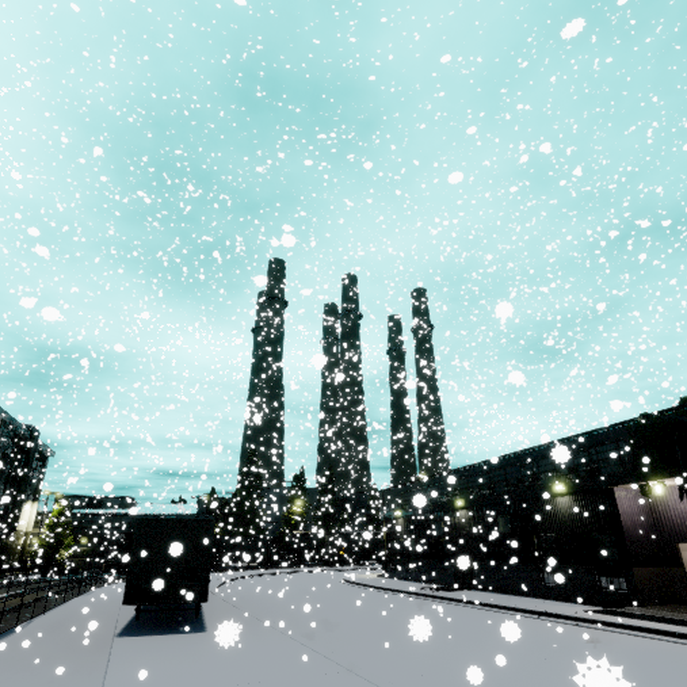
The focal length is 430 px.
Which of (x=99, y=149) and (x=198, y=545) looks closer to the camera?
(x=99, y=149)

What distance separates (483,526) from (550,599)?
6153 millimetres

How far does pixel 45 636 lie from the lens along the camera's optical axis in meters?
14.8

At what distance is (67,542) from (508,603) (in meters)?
58.6

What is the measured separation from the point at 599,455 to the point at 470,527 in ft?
36.4

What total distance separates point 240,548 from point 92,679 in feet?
178

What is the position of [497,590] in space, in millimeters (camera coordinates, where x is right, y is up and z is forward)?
(9361, -15180, 25205)

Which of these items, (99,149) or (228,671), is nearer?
(99,149)

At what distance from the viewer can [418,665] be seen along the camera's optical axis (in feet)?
34.6

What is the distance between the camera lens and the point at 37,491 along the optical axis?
5664cm

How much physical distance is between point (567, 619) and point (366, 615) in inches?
326

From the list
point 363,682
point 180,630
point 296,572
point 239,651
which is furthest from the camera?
point 296,572

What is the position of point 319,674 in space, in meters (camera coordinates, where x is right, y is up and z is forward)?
(-0.54, -7.34, 8.90)

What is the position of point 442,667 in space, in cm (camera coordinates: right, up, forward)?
(252, -834, 1039)

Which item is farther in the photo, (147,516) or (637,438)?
(637,438)

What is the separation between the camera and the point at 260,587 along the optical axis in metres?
31.1

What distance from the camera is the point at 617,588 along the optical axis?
18.8 metres

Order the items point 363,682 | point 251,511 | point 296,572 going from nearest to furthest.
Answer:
1. point 363,682
2. point 296,572
3. point 251,511

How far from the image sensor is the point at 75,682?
968 centimetres

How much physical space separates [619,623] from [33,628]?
874 inches

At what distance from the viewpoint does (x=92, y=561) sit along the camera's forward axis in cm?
5805

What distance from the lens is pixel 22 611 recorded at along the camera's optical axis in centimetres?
1808

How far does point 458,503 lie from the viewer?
29901 millimetres
